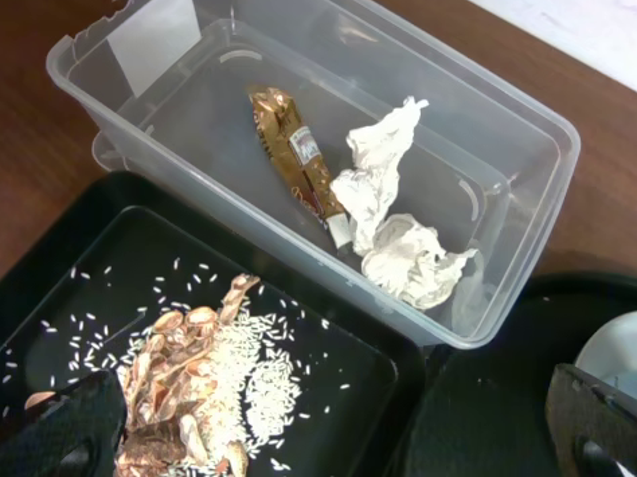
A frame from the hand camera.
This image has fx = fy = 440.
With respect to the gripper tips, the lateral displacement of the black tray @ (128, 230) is 16 cm left.
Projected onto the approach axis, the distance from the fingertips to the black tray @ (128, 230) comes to 23 cm.
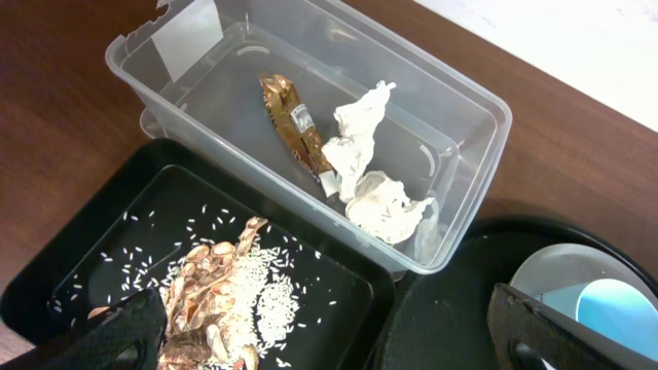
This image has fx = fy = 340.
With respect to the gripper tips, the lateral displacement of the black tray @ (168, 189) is 16 cm left.
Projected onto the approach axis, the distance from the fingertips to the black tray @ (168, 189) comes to 23 cm.
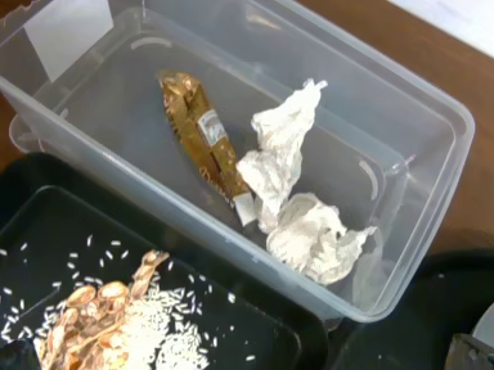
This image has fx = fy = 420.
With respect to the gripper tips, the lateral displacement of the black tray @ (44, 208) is 16 cm left.
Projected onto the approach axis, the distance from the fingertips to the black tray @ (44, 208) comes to 23 cm.
